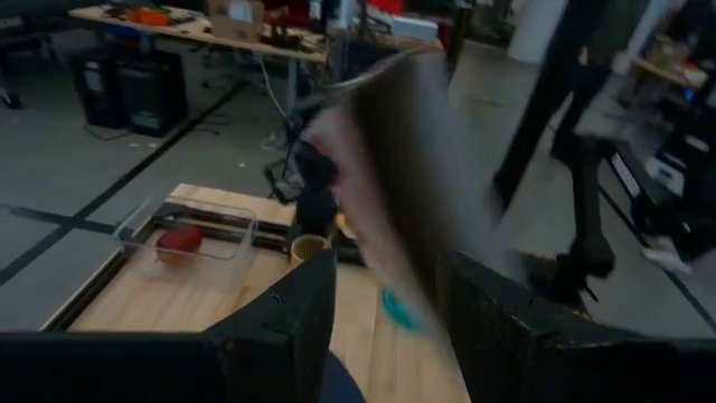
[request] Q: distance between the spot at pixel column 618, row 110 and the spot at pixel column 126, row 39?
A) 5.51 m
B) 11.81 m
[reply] A
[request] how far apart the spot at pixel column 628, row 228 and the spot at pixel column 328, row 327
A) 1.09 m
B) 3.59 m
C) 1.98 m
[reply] B
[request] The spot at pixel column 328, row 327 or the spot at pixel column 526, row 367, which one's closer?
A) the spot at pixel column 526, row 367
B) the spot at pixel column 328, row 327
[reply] A
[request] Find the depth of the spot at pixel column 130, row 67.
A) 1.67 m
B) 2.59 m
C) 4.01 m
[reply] B
